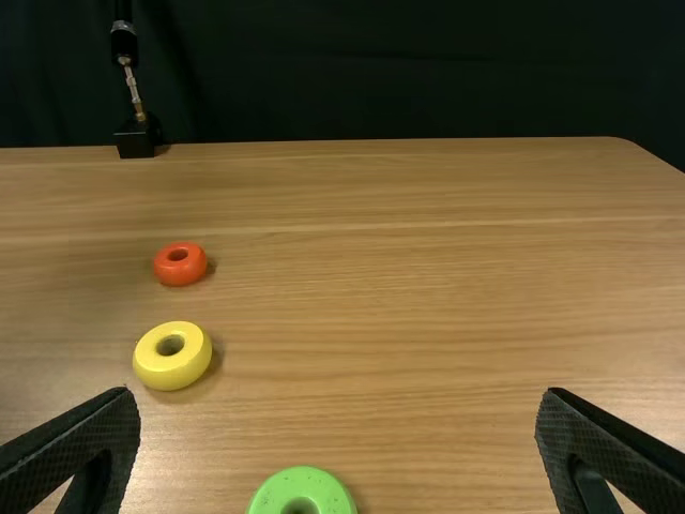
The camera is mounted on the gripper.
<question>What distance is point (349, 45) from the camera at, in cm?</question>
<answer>around 60.3 centimeters</answer>
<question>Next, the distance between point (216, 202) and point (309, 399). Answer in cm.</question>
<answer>around 27.3 centimeters</answer>
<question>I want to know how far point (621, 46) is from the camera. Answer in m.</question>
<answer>around 0.581 meters</answer>
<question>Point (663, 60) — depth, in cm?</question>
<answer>around 58.9 centimeters</answer>
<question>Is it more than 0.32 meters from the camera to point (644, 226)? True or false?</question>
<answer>true</answer>
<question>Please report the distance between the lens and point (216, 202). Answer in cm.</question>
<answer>around 45.7 centimeters</answer>
